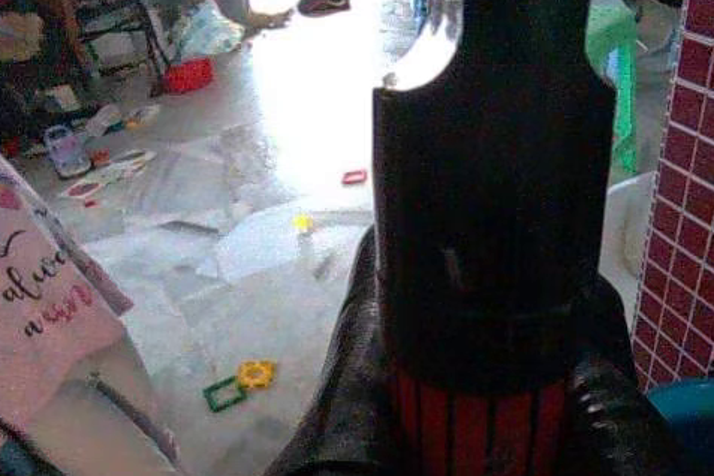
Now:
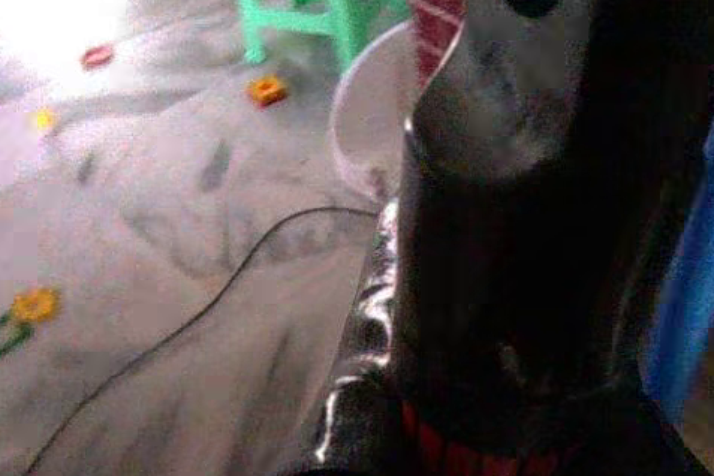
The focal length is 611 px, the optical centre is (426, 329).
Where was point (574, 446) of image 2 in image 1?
on the gripper
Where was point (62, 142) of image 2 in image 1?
[312, 241]
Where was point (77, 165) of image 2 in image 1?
[318, 261]
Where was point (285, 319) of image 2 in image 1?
hidden
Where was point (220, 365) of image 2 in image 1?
hidden
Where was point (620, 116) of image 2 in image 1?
on the gripper
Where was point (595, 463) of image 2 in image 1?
on the gripper
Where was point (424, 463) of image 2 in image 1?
on the gripper
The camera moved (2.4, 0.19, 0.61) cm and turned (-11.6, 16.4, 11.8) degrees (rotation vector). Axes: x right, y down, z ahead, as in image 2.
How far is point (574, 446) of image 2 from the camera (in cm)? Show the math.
In image 1: it moves with the camera, so can't triangulate
Depth by eye ≈ 6.8 cm
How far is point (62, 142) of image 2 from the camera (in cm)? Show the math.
In image 1: (312, 241)
Lens distortion: small
Corrected for the turn = (312, 241) rotated by (11.6, -16.4, -11.8) degrees = (71, 142)
Disparity in x = 71 − 62 = 9 px, too small to triangulate
Depth by eye ≈ 129.6 cm
